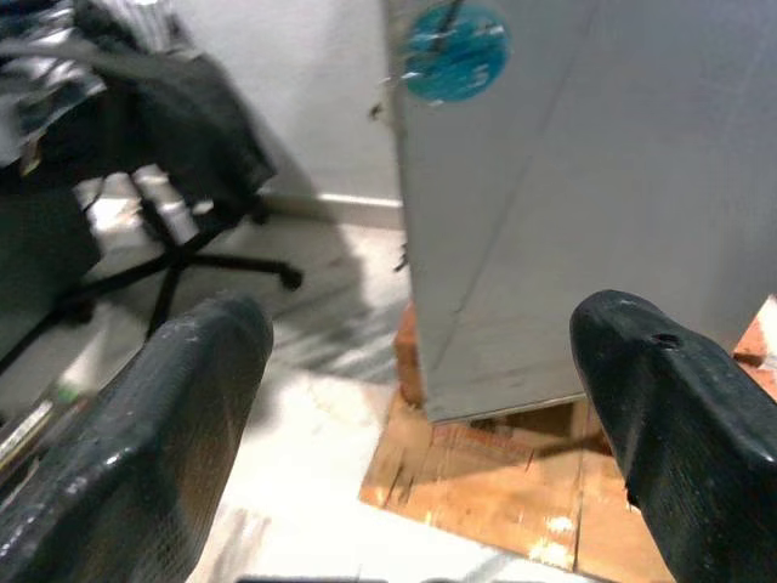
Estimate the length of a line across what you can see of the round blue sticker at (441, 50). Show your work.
Actual size ≈ 7.4 cm
Edge pixels: (405, 40), (503, 68)
Apparent size = √((503 − 405)² + (68 − 40)²) = 102 px
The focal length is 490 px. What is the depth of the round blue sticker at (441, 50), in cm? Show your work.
Distance = focal length × actual size ÷ apparent size = 490 × 7.4 ÷ 102 = 35.5 cm
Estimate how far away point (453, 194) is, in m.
0.428
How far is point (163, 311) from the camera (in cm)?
110.6
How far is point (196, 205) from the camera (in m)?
0.829
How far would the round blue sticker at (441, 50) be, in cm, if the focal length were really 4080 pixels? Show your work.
Distance = focal length × actual size ÷ apparent size = 4080 × 7.4 ÷ 102 = 296.0 cm
